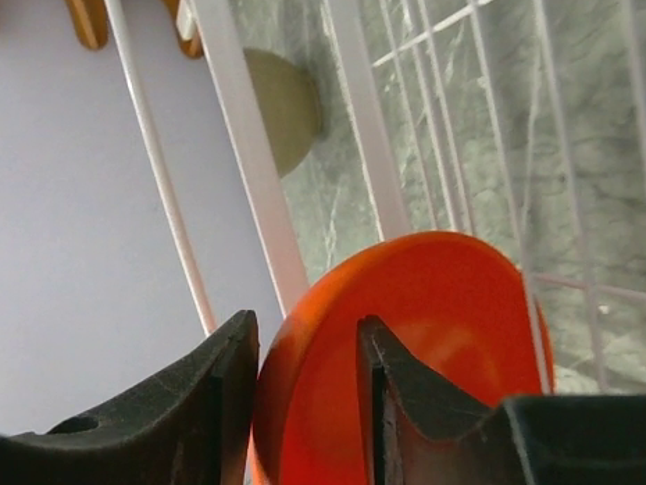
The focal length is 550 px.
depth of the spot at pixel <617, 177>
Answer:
About 18.5cm
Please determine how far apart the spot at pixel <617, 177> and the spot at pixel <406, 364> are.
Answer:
About 12.8cm
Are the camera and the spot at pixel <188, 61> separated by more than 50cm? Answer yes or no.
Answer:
Yes
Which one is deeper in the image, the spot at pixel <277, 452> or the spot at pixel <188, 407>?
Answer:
The spot at pixel <277, 452>
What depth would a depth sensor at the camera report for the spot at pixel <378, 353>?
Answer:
About 10.7cm
